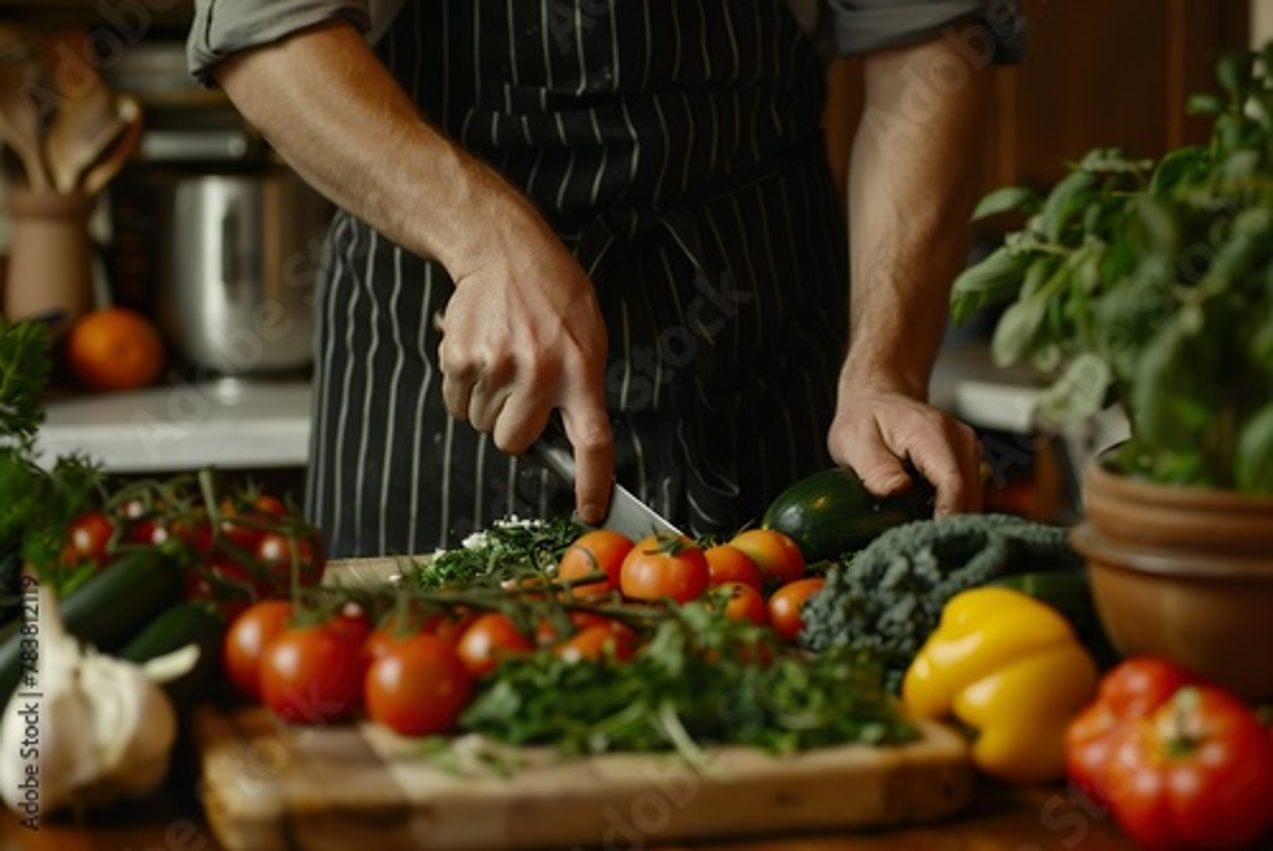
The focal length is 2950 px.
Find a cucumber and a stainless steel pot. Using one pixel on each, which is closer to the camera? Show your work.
Cucumber: at (841, 513), depth ~ 164.7 cm
Stainless steel pot: at (238, 268), depth ~ 270.2 cm
Depths: 164.7 < 270.2
Closer to the camera: cucumber
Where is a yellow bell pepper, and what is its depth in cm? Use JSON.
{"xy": [1004, 681], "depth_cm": 131.0}
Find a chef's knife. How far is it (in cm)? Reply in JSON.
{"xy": [622, 498], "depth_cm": 164.8}
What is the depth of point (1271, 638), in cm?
128.6
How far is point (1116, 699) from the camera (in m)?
1.284
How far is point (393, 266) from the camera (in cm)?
192.9
